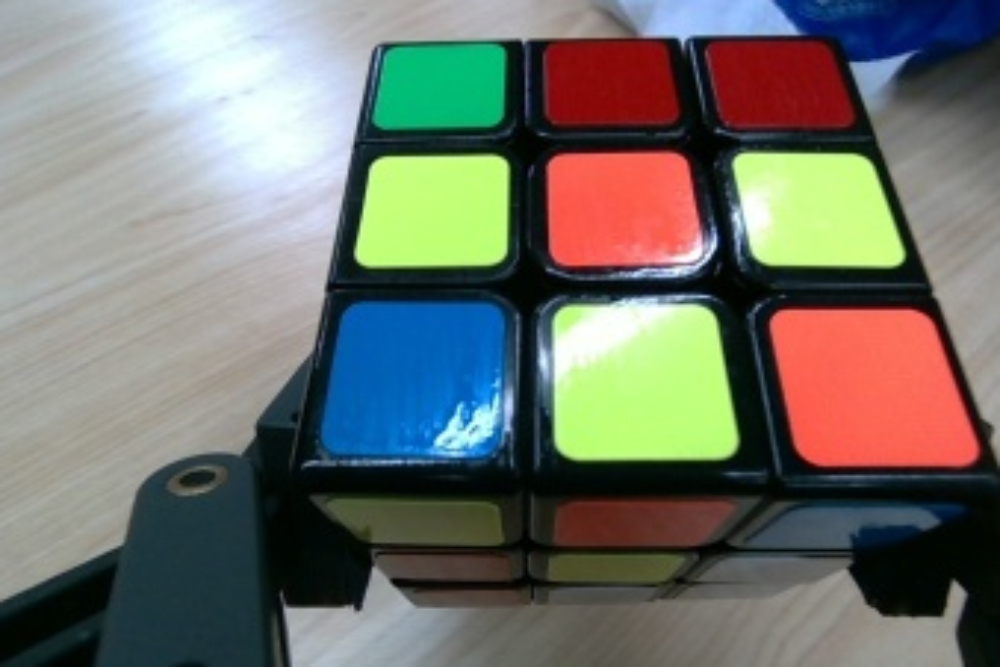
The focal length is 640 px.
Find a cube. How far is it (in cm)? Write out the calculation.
Pixel: (635, 272)
Endpoints: (320, 326), (942, 315)
Apparent span = √((942 - 320)² + (326 - 315)²) = 622 px
True span ≈ 6.4 cm
Depth = focal length · true span / apparent span = 640 · 6.4 / 622 = 6.6 cm
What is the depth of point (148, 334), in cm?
18.2
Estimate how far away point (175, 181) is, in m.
0.218
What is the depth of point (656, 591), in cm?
9.4
